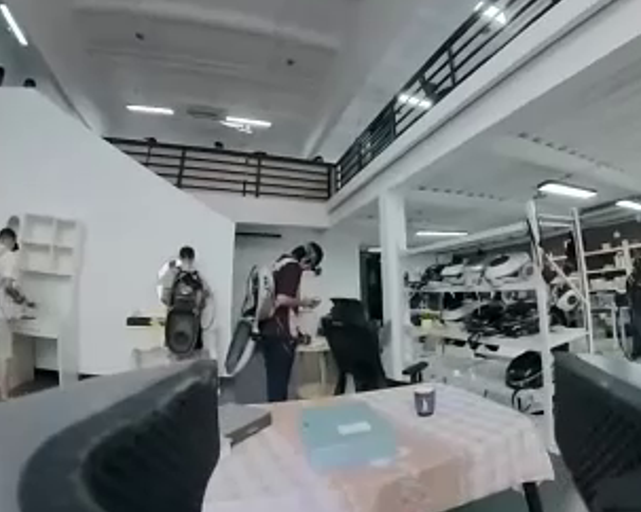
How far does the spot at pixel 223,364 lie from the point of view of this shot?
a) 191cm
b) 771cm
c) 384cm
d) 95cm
c
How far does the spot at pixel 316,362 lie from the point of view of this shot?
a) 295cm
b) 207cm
a
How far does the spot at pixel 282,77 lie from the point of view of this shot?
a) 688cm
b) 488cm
a
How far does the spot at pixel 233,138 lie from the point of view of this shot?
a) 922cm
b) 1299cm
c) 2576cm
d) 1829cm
a
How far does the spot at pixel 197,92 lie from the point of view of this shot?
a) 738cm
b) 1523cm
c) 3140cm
a
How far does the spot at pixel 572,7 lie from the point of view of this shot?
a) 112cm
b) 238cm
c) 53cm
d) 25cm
a
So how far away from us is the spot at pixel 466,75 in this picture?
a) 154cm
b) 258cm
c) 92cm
b
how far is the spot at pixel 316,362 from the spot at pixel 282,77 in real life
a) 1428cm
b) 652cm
b
